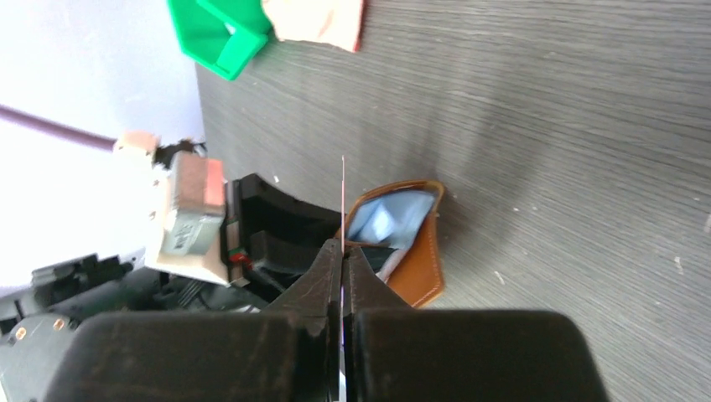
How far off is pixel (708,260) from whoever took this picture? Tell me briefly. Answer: The depth is 150 mm.
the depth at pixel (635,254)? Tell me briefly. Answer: The camera is 171 mm from pixel (635,254).
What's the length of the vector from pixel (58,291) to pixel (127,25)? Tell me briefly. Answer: About 573 mm apart.
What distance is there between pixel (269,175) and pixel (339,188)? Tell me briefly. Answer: Roughly 174 mm.
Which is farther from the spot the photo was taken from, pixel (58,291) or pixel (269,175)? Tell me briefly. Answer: Pixel (269,175) is further away.
